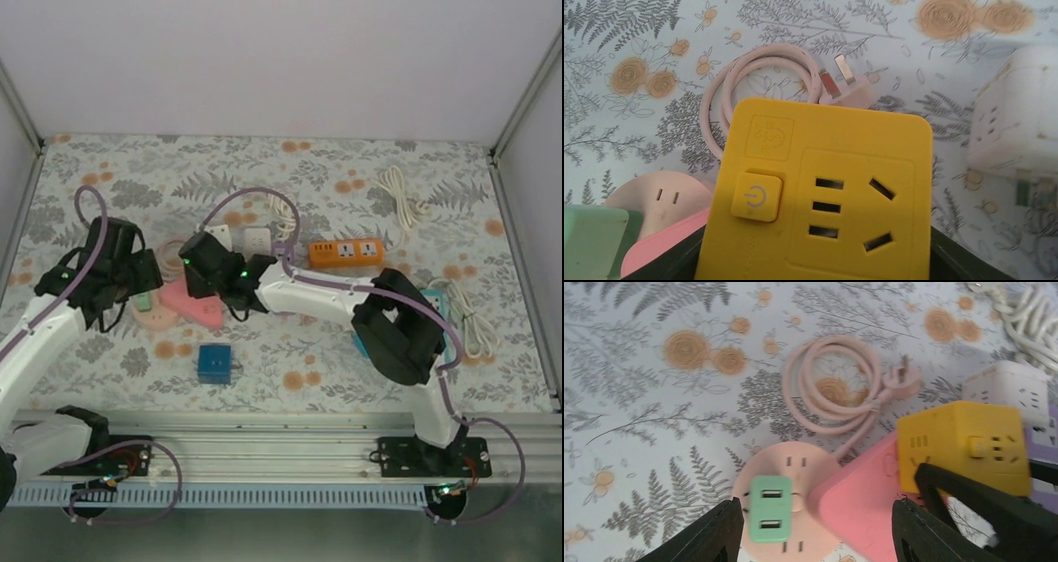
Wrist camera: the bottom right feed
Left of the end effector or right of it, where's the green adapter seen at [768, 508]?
Left
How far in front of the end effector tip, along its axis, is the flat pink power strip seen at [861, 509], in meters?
0.071 meters
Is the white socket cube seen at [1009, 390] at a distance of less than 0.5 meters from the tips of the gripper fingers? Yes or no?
Yes
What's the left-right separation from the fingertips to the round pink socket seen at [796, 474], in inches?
Left: 0.6 inches
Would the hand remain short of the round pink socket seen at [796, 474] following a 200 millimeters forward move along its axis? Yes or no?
No
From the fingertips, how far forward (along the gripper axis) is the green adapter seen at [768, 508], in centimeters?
6.5 centimeters
